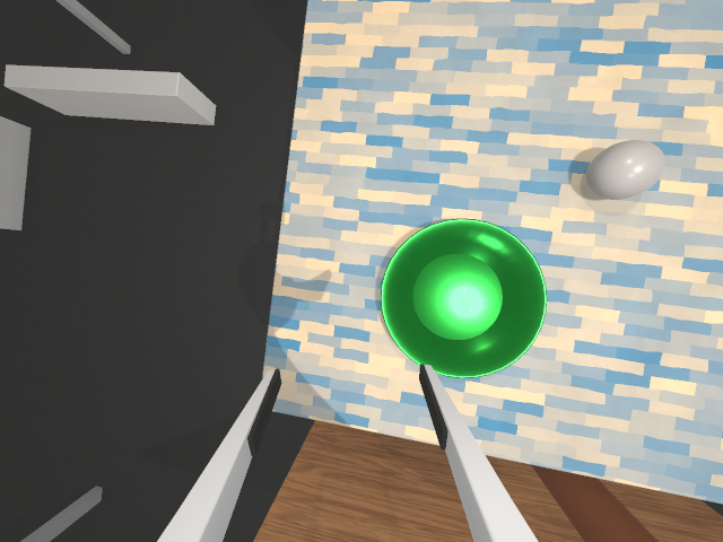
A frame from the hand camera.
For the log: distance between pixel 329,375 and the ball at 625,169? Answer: 447 mm.
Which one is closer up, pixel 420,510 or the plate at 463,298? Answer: The plate at 463,298.
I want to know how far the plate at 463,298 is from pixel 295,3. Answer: 1620 mm.
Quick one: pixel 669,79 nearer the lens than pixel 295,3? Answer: Yes.
